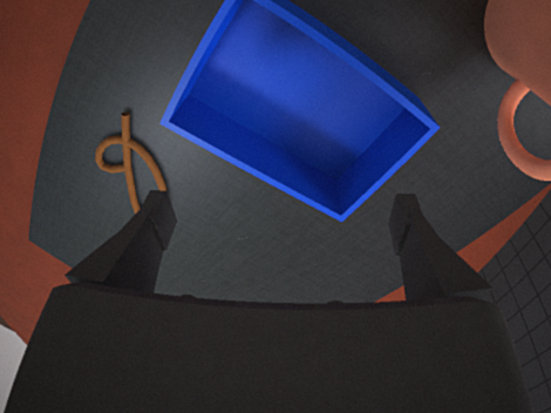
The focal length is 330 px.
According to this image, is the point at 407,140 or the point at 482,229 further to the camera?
the point at 482,229

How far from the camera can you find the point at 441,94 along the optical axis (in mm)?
173

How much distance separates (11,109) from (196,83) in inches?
6.91

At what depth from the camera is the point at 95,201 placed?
0.843ft

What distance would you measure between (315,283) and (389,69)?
8.28 inches

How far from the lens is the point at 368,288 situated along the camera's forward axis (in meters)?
0.312

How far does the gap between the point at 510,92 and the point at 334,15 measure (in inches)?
4.27

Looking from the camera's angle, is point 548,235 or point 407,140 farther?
point 548,235

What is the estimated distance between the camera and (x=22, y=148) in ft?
0.744

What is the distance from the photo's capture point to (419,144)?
0.515ft

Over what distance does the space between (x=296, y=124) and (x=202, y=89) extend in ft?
0.200

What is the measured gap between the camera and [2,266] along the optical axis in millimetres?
379

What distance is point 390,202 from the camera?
234 mm

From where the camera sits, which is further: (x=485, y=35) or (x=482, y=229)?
(x=482, y=229)

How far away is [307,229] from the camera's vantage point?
0.259 meters

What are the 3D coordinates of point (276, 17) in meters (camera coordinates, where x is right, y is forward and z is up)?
(-0.001, 0.151, 0.098)

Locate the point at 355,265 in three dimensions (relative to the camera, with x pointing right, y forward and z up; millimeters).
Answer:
(72, 288, -55)
